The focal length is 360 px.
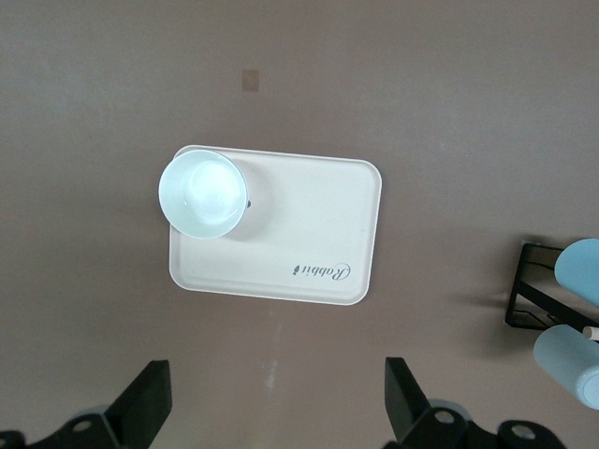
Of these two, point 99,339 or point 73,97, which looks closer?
point 73,97

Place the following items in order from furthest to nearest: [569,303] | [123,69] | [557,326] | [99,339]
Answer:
[99,339]
[569,303]
[123,69]
[557,326]

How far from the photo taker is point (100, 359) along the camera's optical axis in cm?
59.6

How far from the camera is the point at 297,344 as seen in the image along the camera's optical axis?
0.580 m

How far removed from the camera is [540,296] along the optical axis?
0.488m

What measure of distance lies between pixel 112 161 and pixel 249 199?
8.35 inches

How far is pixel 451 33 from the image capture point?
0.492 meters

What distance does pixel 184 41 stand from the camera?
50.5cm

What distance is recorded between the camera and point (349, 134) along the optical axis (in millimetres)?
520

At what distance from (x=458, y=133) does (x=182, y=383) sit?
1.911 ft

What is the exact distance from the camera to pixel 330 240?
548mm

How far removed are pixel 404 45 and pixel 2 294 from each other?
72.6 cm

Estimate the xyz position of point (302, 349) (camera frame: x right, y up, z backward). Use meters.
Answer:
(0.001, -0.194, -0.581)

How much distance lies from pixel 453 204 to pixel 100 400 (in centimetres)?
65.8

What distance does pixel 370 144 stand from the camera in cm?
52.2

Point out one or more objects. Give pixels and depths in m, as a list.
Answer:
- bowl [203,194]: 0.527 m
- rack [533,291]: 0.507 m
- tray [309,224]: 0.545 m
- light blue cup [580,266]: 0.433 m

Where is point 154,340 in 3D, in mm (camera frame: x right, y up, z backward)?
(-240, -183, -587)

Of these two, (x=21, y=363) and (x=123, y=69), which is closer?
(x=123, y=69)
